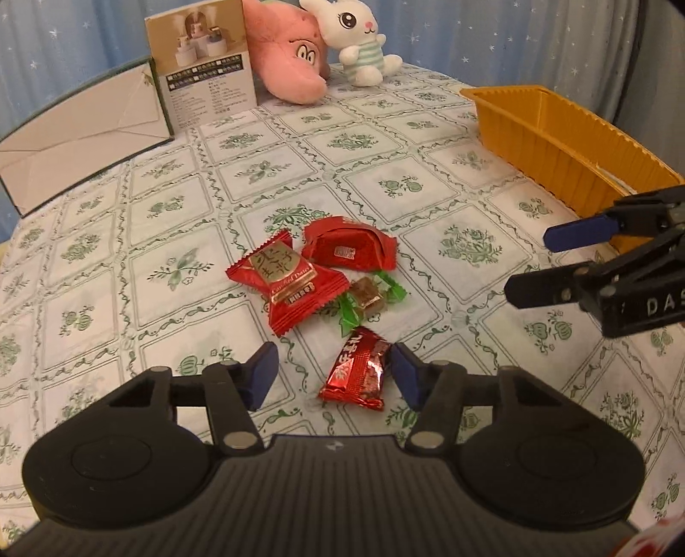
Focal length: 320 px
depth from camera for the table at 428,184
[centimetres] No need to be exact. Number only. 28
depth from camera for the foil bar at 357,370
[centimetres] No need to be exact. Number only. 15
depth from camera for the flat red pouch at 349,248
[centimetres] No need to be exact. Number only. 21
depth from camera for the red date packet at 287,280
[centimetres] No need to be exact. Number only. 17
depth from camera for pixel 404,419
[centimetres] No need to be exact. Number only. 15
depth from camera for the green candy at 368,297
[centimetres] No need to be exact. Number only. 18
